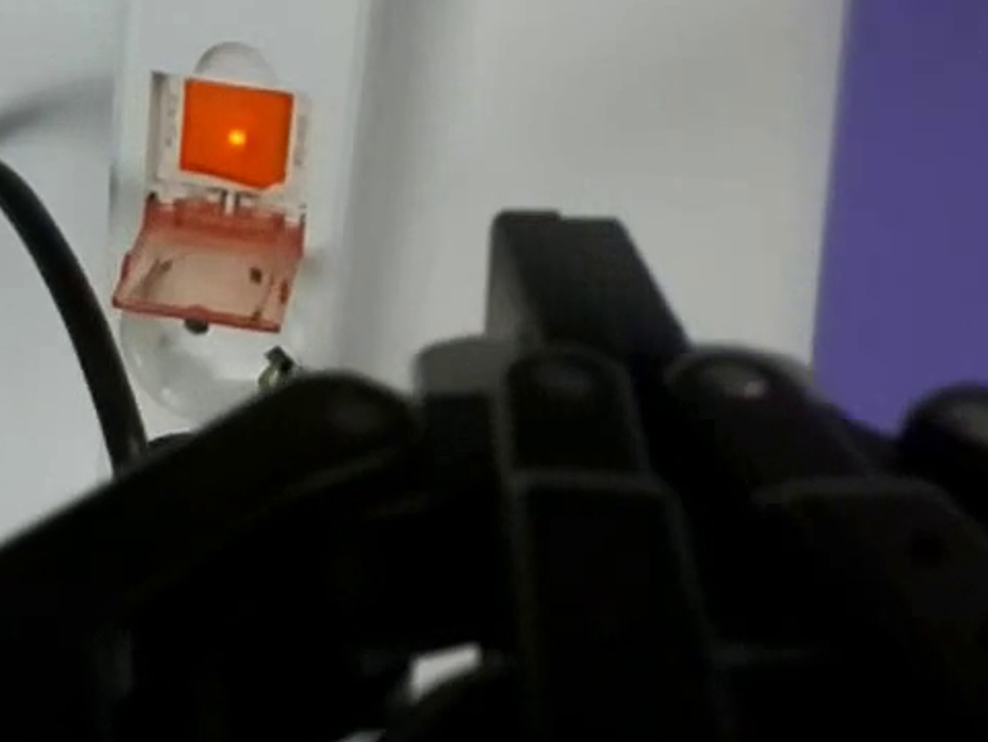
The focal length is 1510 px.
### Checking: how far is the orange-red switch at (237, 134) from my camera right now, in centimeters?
29.0 centimeters.

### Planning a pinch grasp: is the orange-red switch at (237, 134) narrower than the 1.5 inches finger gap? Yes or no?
Yes.

